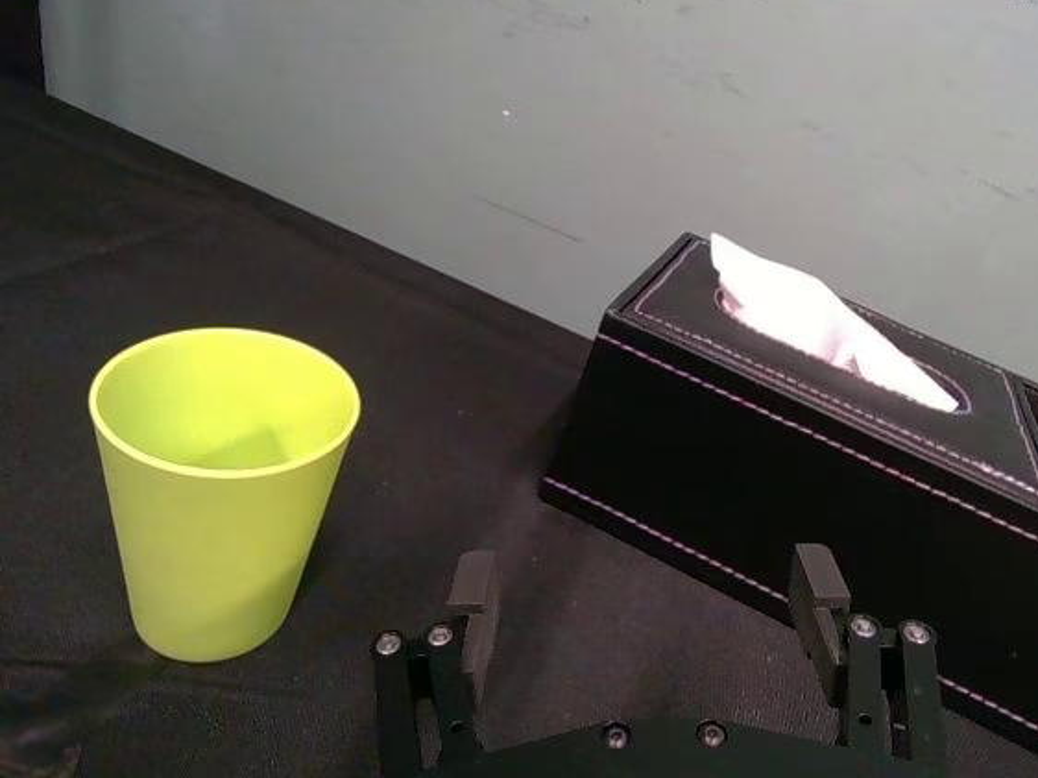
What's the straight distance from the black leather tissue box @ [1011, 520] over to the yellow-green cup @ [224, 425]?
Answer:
about 0.256 metres
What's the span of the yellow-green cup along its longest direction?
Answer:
about 0.094 metres
